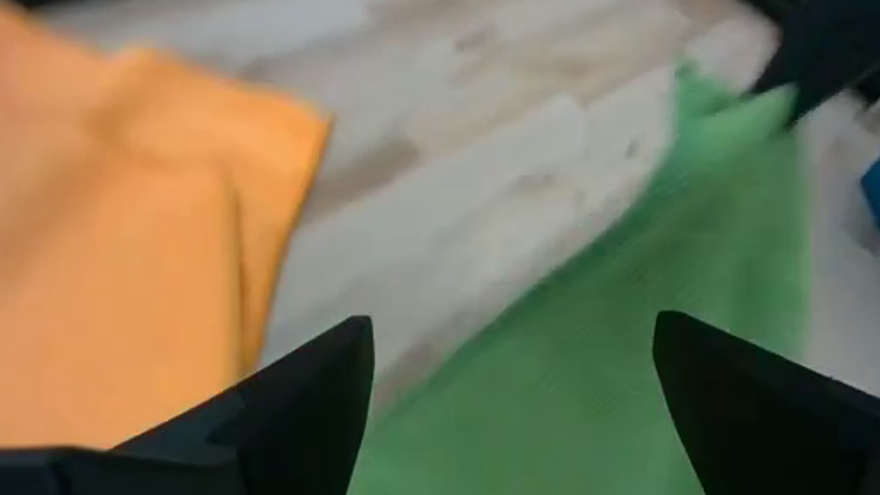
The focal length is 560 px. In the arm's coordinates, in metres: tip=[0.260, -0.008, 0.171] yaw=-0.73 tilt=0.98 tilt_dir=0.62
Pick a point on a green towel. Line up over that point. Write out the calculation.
Green towel: at (526, 453)
Where the gripper would land: (364, 492)
Offset right in the image ≈ 0.078 m
Offset up in the image ≈ 0.021 m
Image right, in the arm's axes = (cos(yaw), sin(yaw)) = (cos(-0.73), sin(-0.73)) = (0.745, -0.667)
Image up, in the arm's axes = (-sin(yaw), cos(yaw)) = (0.667, 0.745)
Move = offset right * image right + offset up * image up = 0.078 * (0.745, -0.667) + 0.021 * (0.667, 0.745) = (0.072, -0.036) m
Goal = tip + move = (0.260, -0.008) + (0.072, -0.036) = (0.332, -0.044) m
Length of the move = sqrt(0.072^2 + (-0.036)^2) = 0.080 m
Lined up before the move (within 0.02 m)? 0.080 >= 0.02, so no
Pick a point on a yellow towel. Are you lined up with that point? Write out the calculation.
Yellow towel: at (110, 170)
Where the gripper would land: (364, 492)
Offset right in the image ≈ -0.152 m
Offset up in the image ≈ 0.151 m
Image right, in the arm's axes = (cos(yaw), sin(yaw)) = (cos(-0.73), sin(-0.73)) = (0.745, -0.667)
Image up, in the arm's axes = (-sin(yaw), cos(yaw)) = (0.667, 0.745)
Move = offset right * image right + offset up * image up = -0.152 * (0.745, -0.667) + 0.151 * (0.667, 0.745) = (-0.013, 0.214) m
Goal = tip + move = (0.260, -0.008) + (-0.013, 0.214) = (0.247, 0.206) m
Length of the move = sqrt((-0.013)^2 + 0.214^2) = 0.214 m
Lined up (within 0.02 m)? 0.214 >= 0.02, so no
